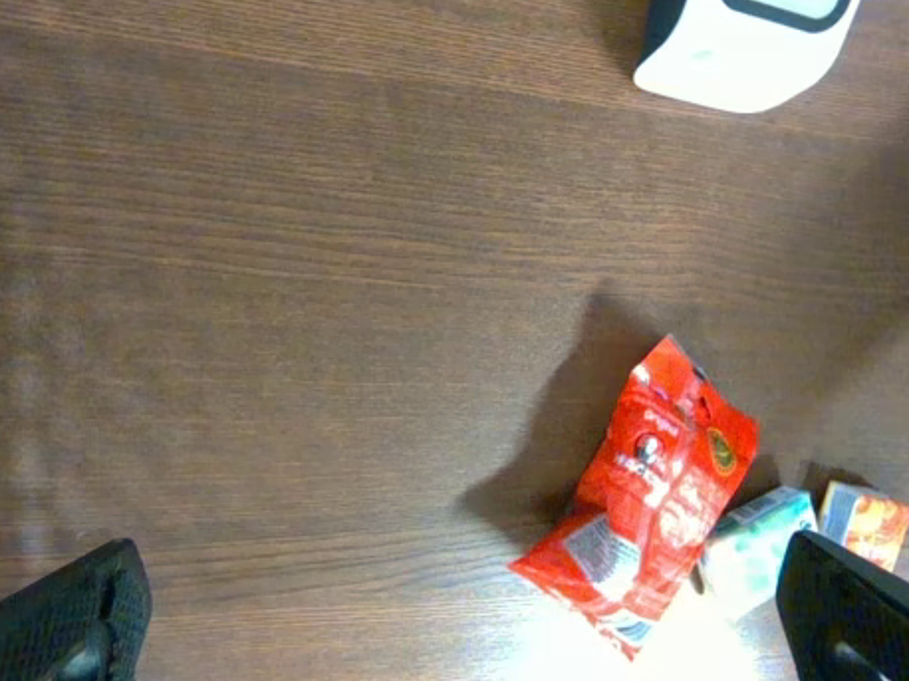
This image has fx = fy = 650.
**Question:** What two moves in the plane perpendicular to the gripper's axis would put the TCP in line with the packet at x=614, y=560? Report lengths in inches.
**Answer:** 3.0 inches to the right and 7.0 inches down

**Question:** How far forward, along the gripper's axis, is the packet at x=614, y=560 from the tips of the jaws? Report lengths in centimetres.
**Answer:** about 18.4 centimetres

